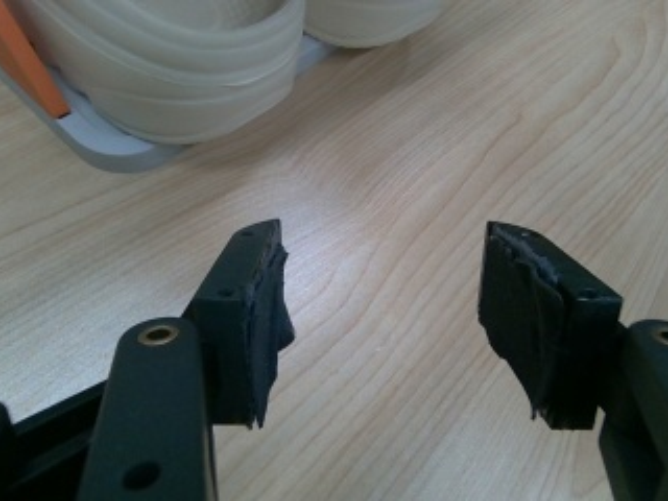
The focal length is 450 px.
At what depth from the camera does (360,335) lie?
18.1 cm

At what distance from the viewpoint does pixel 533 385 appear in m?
0.082

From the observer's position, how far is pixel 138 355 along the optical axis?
0.066m

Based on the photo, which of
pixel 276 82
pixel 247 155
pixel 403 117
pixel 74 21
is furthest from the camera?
pixel 403 117

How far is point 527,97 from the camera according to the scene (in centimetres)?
27.1

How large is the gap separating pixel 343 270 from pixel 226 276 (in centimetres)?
11.2

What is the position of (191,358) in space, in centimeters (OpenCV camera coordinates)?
(-2.1, 1.6, 6.6)

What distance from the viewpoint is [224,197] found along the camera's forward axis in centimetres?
19.0

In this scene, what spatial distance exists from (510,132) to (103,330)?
0.736 feet

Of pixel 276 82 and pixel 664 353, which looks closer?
pixel 664 353

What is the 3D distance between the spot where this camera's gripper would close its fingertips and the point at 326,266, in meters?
0.079

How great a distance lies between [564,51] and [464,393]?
0.249m

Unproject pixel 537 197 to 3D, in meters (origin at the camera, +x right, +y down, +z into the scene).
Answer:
(0.108, -0.028, 0.238)

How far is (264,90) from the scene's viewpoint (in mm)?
168

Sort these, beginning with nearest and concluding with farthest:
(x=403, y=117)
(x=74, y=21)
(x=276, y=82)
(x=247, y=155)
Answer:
(x=74, y=21), (x=276, y=82), (x=247, y=155), (x=403, y=117)

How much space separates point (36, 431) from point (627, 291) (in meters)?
0.252

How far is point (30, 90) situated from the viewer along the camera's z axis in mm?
168

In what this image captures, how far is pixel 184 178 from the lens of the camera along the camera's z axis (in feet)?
0.621

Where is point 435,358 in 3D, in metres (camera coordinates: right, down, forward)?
(0.041, 0.044, 0.185)

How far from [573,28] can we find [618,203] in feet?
0.477

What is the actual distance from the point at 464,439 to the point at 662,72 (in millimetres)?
315

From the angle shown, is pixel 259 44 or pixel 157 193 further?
pixel 157 193

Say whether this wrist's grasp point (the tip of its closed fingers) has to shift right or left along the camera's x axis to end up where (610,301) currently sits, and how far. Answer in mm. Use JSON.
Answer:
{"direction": "right", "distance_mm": 33}

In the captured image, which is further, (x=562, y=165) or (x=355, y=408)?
(x=562, y=165)

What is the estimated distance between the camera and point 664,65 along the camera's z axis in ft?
1.079

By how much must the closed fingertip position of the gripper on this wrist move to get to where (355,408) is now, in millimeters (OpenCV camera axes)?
(-3, 57, 57)

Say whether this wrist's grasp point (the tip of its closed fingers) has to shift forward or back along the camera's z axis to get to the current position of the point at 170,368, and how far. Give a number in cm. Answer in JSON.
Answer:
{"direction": "back", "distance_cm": 4.7}
